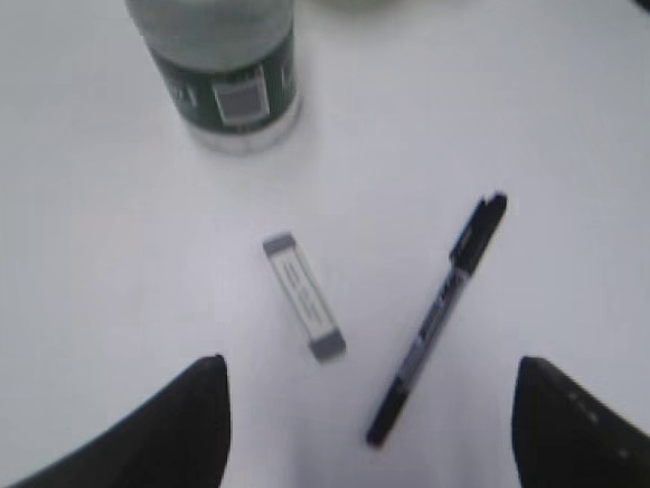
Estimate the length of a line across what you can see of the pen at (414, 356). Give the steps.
True size: about 13.2 cm
Endpoints: (369, 444), (497, 194)
Apparent size = sqrt((497 - 369)^2 + (444 - 194)^2) = 281 px
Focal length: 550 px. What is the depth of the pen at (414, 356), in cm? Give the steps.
Depth = focal length * true size / apparent size = 550 * 13.2 / 281 = 25.8 cm
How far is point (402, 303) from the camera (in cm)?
26.2
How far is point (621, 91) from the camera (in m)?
0.301
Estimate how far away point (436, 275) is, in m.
0.266
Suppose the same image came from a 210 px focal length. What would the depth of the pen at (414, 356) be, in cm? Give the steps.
Depth = focal length * true size / apparent size = 210 * 13.2 / 281 = 9.9 cm
